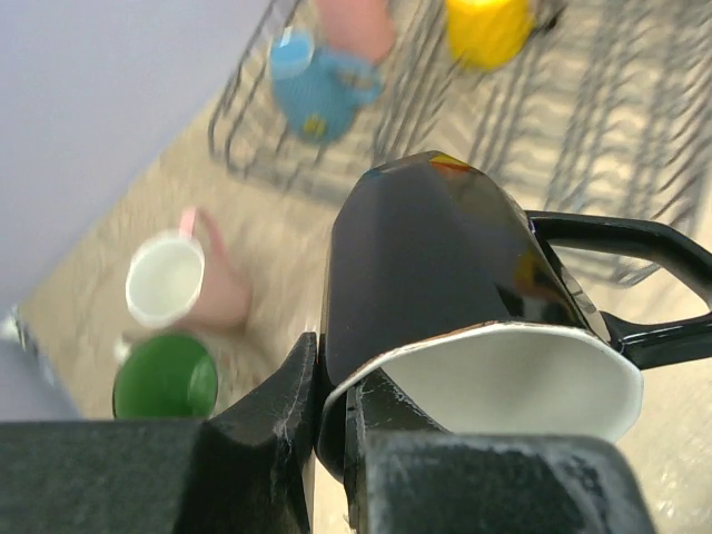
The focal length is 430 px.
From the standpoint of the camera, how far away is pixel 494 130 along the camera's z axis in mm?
471

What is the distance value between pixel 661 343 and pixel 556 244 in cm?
4.5

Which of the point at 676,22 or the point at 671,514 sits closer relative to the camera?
the point at 671,514

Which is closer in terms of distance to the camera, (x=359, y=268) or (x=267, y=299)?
(x=359, y=268)

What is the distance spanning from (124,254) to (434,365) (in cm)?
52.0

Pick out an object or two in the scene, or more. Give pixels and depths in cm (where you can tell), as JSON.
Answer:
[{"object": "green-lined mug", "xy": [168, 379], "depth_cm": 42.9}, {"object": "black mug", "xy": [423, 256], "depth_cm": 11.6}, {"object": "pink mug", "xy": [195, 284]}]

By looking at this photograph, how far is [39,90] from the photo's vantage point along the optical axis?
448 millimetres

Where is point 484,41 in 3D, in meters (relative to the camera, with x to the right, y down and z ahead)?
(0.131, -0.243, 0.456)

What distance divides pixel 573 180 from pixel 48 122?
1.857 feet

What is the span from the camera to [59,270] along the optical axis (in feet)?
1.870

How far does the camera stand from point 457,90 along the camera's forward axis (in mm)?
497

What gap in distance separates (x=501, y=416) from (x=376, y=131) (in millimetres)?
418

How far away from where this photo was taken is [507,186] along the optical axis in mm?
449

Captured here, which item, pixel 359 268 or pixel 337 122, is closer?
pixel 359 268

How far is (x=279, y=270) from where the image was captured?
48.8cm

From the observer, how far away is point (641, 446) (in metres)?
0.359

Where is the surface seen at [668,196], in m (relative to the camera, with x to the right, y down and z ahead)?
(0.293, -0.071, 0.409)

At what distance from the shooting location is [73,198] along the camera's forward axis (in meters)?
0.544
